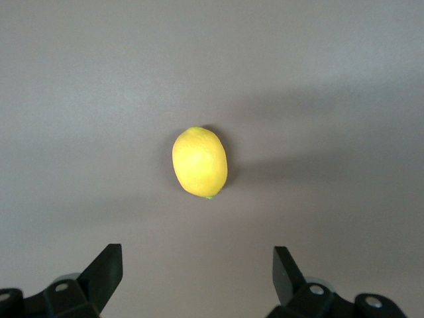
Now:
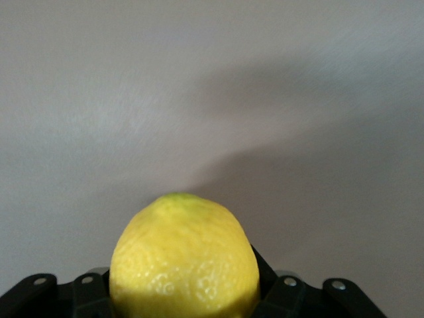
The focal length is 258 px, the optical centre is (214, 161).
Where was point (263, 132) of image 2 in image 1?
[260, 90]
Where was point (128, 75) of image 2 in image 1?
[186, 50]
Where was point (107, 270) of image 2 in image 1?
on the gripper
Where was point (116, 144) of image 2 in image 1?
[174, 90]
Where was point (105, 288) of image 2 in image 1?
on the gripper
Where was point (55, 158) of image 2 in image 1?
[136, 95]
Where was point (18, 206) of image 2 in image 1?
[109, 123]
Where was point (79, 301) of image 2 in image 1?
on the gripper
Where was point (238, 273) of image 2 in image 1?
moved
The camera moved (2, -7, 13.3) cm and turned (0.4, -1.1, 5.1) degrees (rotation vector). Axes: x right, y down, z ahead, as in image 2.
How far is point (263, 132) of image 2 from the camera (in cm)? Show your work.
Same point in image 1: (260, 90)
Lens distortion: small
With the camera's turn undone = (260, 90) rotated by (-0.4, 1.1, -5.1) degrees = (259, 88)
Parallax in y = 88 − 132 = -44 px
Pixels from centre = 88 − 161 = -73 px
Depth = (focal length × move down − pixels from centre × move ahead) ÷ parallax = (258 × (-7) − (-73) × 13.3) ÷ (-44) = (-1806 − (-970.9)) ÷ (-44) = -835.1 ÷ (-44) = 19.0 cm
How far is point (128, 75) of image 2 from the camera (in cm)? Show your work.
Same point in image 1: (186, 50)
Lens distortion: small
With the camera's turn undone = (186, 50) rotated by (-0.4, 1.1, -5.1) degrees = (181, 55)
Parallax in x = 181 − 128 = 53 px
Pixels from centre = 181 − 214 = -33 px
Depth = (focal length × move right − pixels from centre × move ahead) ÷ parallax = (258 × 2 − (-33) × 13.3) ÷ 53 = (516 − (-438.9)) ÷ 53 = 954.9 ÷ 53 = 18.0 cm
